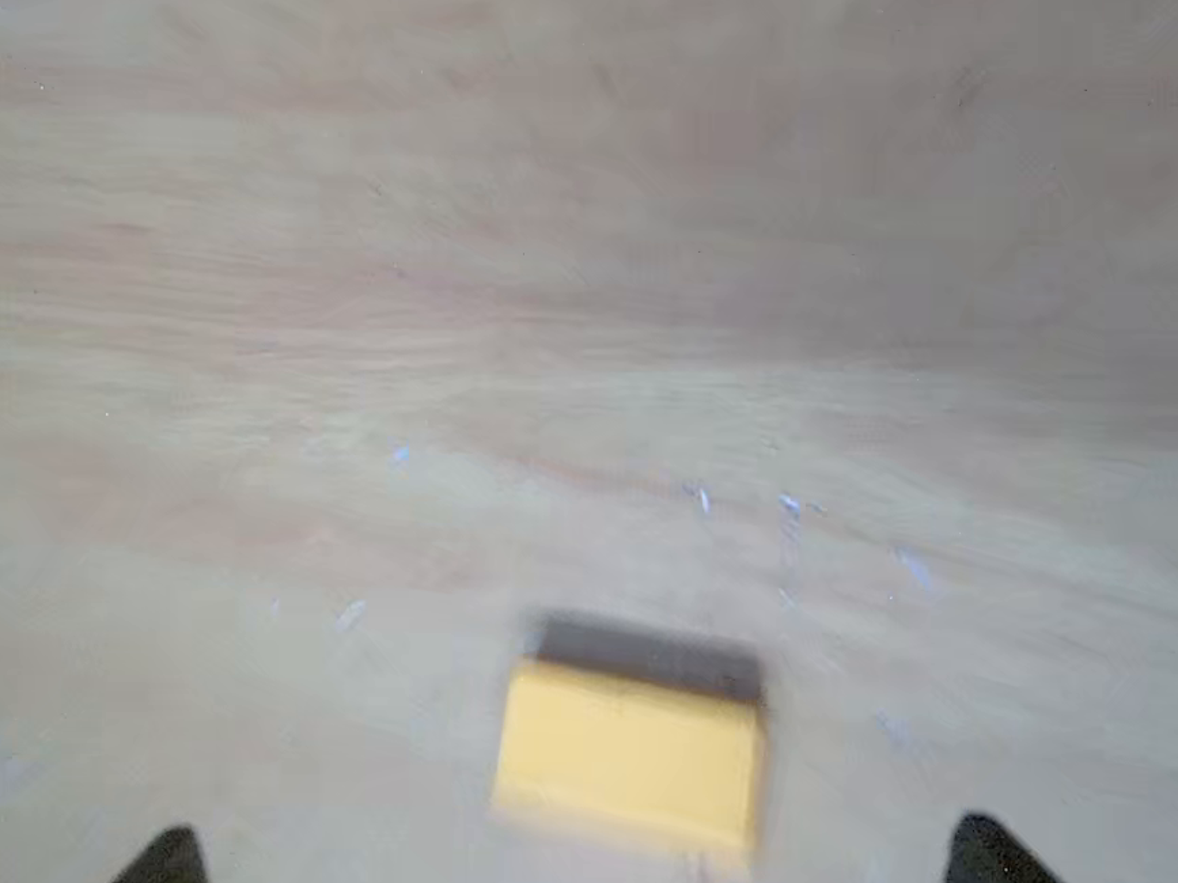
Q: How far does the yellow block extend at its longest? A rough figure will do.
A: ~63 millimetres.
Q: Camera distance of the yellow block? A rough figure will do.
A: ~221 millimetres.
